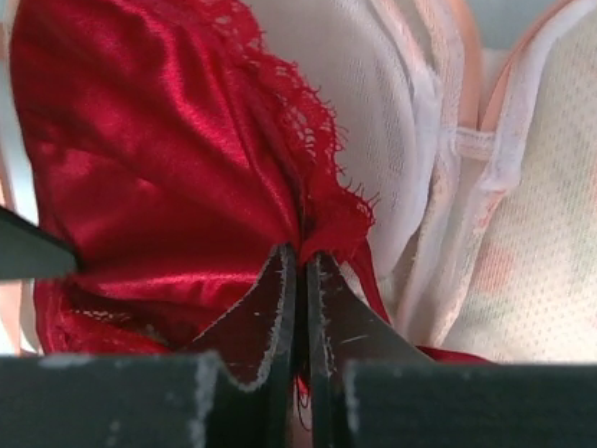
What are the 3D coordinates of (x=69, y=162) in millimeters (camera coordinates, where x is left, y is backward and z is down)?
(85, -207, -23)

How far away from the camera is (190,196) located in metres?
0.185

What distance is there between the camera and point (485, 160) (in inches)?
6.73

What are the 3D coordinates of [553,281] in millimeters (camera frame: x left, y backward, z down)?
(-84, -185, 19)

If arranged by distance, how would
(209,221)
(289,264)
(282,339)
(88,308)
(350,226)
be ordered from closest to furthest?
(282,339) → (289,264) → (350,226) → (209,221) → (88,308)

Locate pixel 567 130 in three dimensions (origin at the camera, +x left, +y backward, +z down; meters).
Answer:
(-0.083, -0.171, -0.029)

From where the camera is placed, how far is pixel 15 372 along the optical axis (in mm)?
35

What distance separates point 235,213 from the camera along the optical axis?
0.178 metres

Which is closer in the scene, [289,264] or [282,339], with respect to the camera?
[282,339]

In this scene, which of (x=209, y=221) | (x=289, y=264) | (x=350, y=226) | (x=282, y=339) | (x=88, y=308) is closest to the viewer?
(x=282, y=339)

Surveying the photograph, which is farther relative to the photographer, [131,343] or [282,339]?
[131,343]

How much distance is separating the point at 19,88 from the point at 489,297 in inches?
7.08

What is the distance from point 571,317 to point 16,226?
202 mm

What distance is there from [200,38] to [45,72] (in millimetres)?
66

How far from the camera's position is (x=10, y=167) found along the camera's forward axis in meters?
0.269

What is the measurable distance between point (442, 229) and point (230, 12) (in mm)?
94

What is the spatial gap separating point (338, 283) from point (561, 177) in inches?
3.95

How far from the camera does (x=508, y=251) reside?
7.25 inches

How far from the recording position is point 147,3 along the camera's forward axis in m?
0.162

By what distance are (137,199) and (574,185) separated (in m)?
0.147

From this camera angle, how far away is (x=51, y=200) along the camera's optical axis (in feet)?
0.716

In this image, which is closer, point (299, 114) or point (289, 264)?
point (289, 264)

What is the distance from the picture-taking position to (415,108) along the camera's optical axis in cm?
17.2
